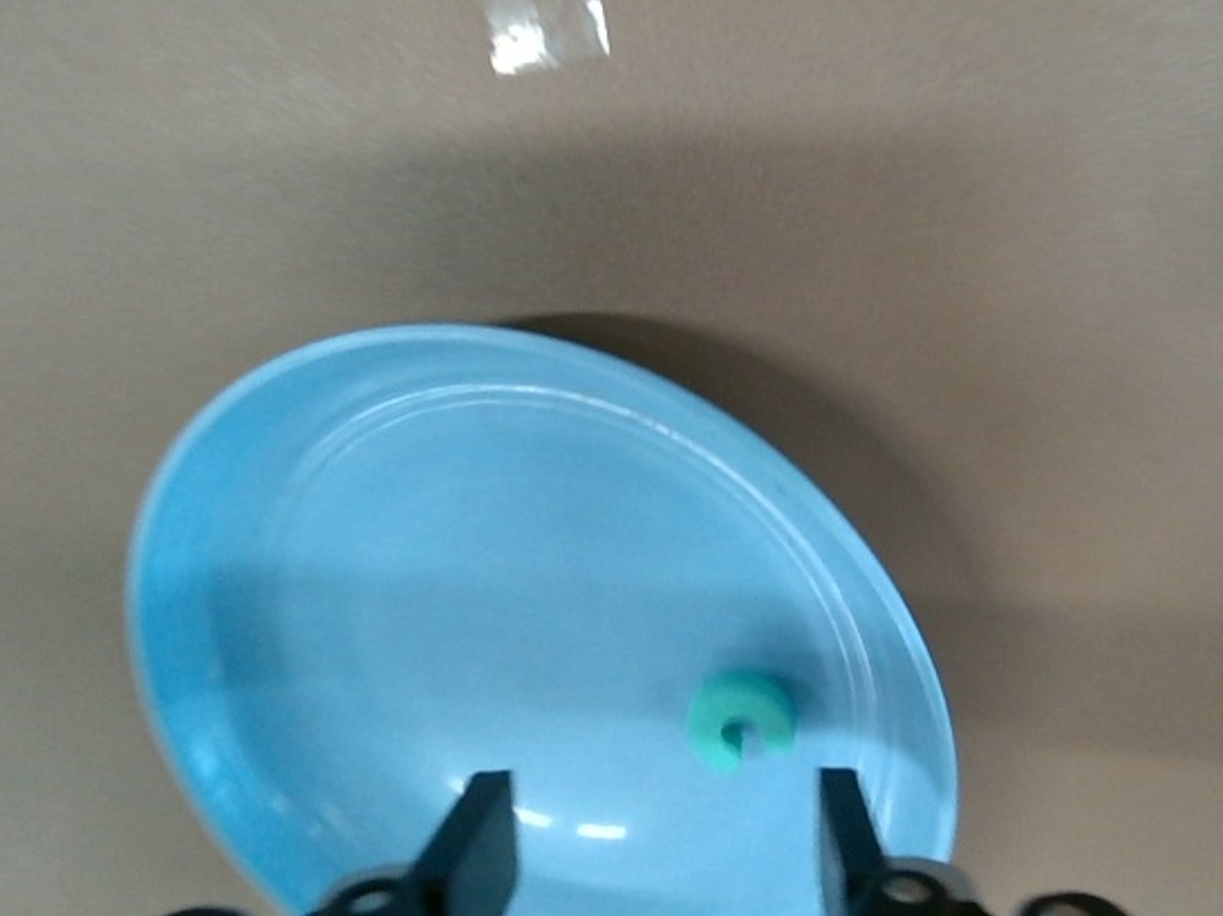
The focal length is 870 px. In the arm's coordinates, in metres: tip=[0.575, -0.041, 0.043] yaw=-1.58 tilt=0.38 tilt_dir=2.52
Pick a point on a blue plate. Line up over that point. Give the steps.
Blue plate: pixel (437, 554)
Where the gripper would land: (713, 691)
Gap right in the picture ≈ -0.067 m
Gap up in the picture ≈ 0.027 m
Picture right, in the arm's axes = (cos(yaw), sin(yaw)) = (cos(-1.58), sin(-1.58)) = (-0.009, -1.000)
Picture up, in the arm's axes = (-sin(yaw), cos(yaw)) = (1.000, -0.009)
Move = gap right × picture right + gap up × picture up = -0.067 × (-0.009, -1.000) + 0.027 × (1.000, -0.009) = (0.028, 0.067) m
Target = tip + move = (0.575, -0.041) + (0.028, 0.067) = (0.603, 0.026) m
Distance to move = √(0.028² + 0.067²) = 0.073 m
Already lined up (within 0.02 m)? 0.073 ≥ 0.02, so no
